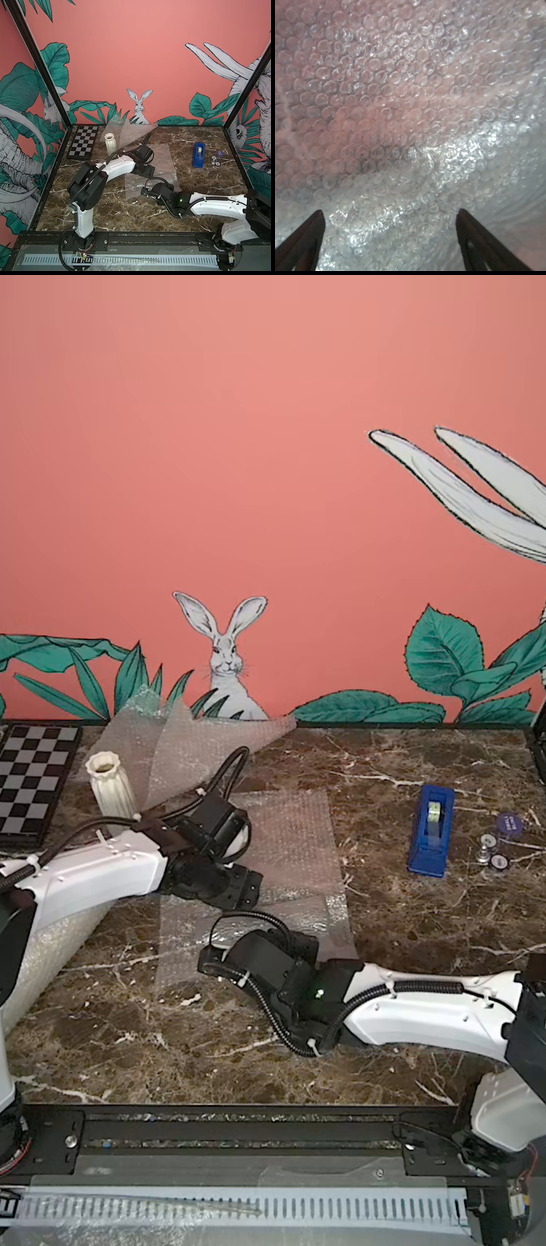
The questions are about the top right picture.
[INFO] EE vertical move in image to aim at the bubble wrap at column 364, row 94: up
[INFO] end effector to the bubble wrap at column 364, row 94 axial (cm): 5.4
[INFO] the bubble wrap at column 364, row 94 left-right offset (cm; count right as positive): -2.0
